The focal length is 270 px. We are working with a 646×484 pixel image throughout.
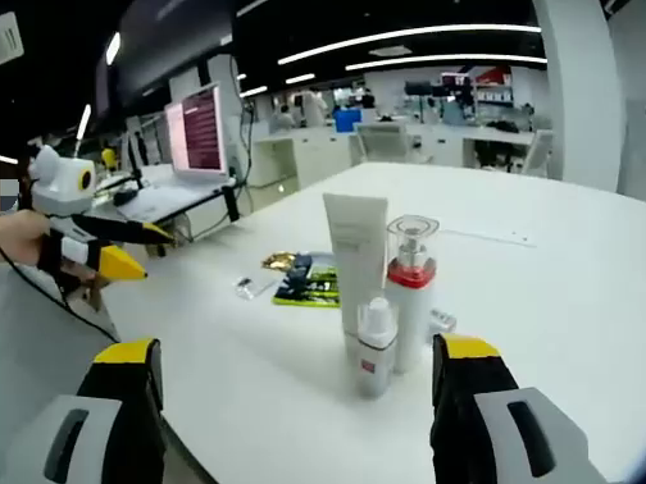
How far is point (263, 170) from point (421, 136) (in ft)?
7.54

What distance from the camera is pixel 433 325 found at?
29.4 centimetres

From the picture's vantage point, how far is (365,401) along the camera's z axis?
0.24 meters

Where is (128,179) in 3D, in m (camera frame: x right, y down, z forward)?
(-1.045, -0.323, 1.170)

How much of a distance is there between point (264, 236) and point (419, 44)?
576.2cm

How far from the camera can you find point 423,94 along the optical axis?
4599mm

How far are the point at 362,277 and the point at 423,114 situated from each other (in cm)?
558.2

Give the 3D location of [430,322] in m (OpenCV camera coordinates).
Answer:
(0.128, 0.096, 0.297)

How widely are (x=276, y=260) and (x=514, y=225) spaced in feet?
1.78

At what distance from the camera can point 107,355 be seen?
73 millimetres

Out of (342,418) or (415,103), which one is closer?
(342,418)

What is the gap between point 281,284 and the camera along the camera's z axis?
1.460ft

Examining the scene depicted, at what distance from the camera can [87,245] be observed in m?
0.19

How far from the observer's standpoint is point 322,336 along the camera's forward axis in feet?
1.11

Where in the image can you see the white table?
(558, 297)

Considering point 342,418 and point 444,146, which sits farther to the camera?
point 444,146

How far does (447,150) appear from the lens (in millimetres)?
2120

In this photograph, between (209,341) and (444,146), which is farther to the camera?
(444,146)
